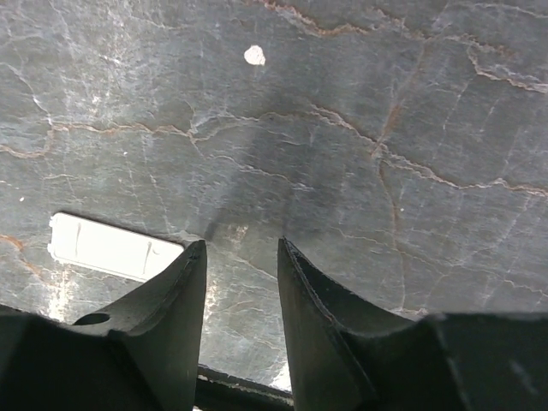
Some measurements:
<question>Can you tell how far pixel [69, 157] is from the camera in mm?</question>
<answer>Around 137mm</answer>
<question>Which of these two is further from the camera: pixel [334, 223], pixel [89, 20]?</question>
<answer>Pixel [334, 223]</answer>
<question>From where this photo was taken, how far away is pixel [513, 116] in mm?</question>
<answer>Around 138mm</answer>
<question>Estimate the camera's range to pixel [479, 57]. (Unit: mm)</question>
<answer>Around 128mm</answer>
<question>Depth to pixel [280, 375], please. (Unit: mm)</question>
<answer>Around 195mm</answer>
